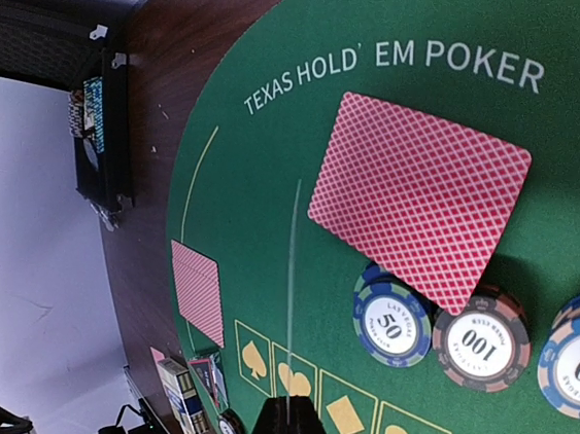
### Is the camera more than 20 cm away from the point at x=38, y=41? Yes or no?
yes

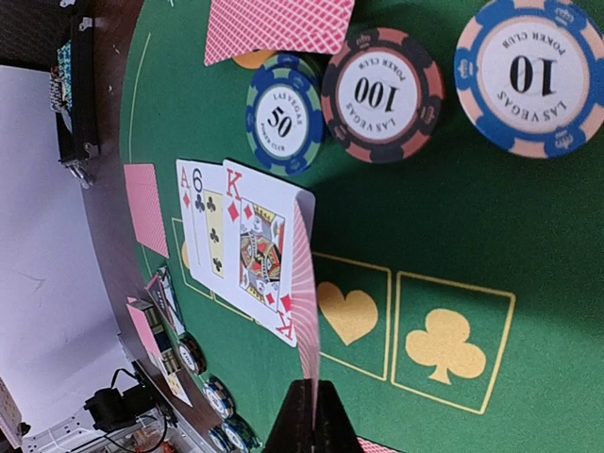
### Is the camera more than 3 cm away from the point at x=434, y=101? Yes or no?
yes

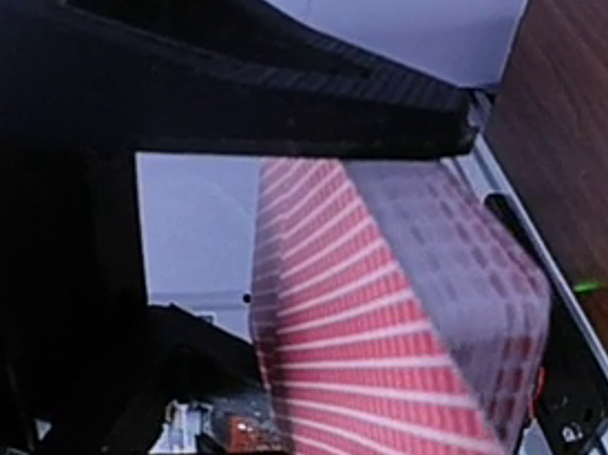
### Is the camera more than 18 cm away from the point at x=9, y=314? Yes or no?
no

